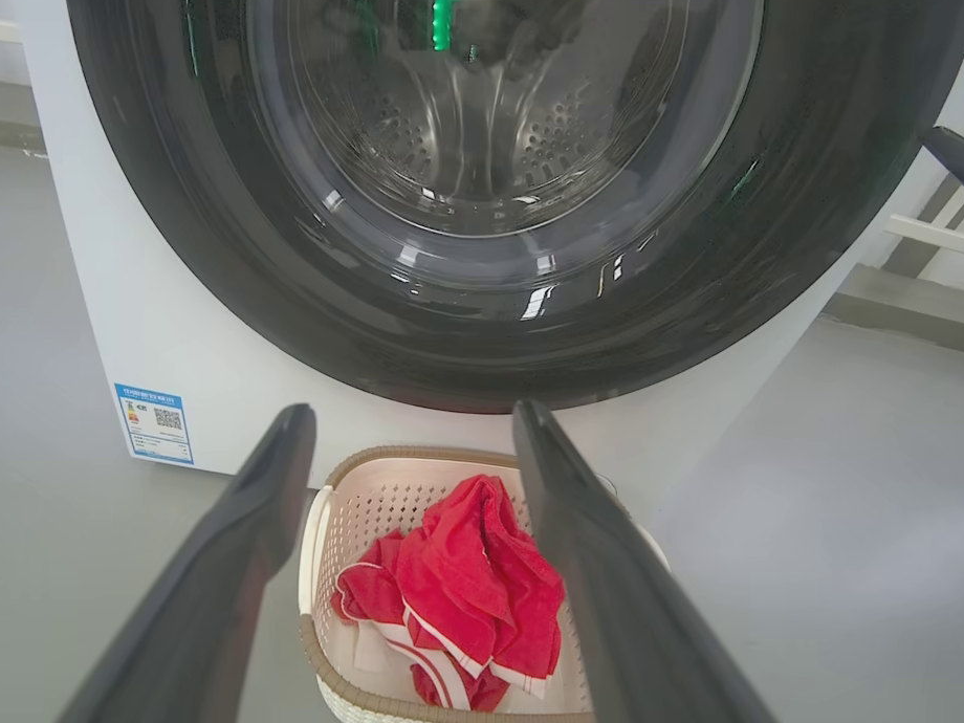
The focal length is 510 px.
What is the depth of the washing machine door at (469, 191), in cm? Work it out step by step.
Physical size ≈ 49.3 cm
Opposite edges: (134, 191), (892, 191)
Size in pixels = 892 − 134 = 758 px
Distance from the camera = focal length × physical size / size in pixels = 510 × 49.3 / 758 = 33.2 cm
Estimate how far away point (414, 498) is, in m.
0.55
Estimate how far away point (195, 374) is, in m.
0.51
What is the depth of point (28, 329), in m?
0.78
